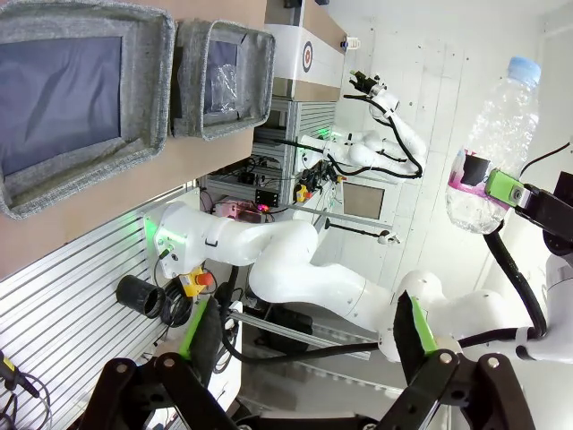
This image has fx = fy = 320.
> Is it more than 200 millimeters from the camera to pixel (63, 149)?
yes
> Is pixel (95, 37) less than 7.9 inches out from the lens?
no
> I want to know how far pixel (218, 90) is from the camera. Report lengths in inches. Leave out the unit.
26.5
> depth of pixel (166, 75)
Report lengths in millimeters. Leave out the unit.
419
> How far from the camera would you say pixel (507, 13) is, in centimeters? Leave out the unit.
228.1
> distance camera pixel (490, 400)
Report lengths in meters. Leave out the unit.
0.077
